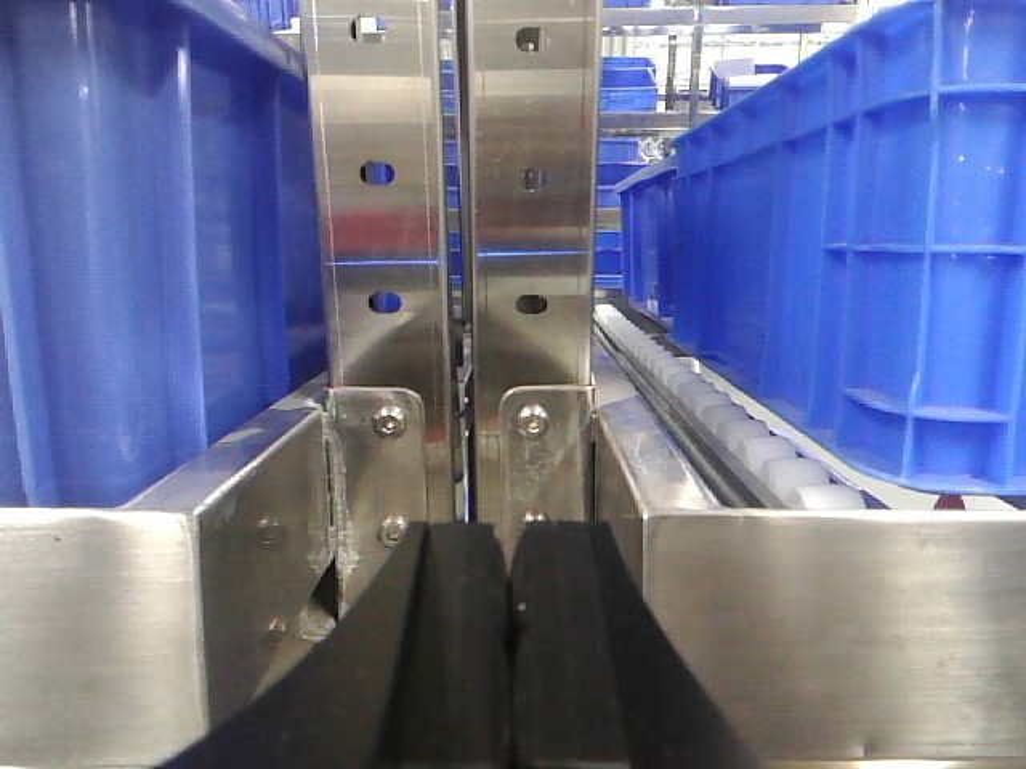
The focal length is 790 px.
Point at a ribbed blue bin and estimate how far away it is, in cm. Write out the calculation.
Position in the image: (866, 241)
Edges: (849, 32), (849, 462)
Span in the image = 462 - 32 = 430 px
Physical span ≈ 15.0 cm
Distance from the camera = focal length × physical span / span in the image = 790 × 15.0 / 430 = 27.6 cm
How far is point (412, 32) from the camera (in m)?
0.271
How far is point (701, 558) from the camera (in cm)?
20.4
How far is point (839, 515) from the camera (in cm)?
20.3
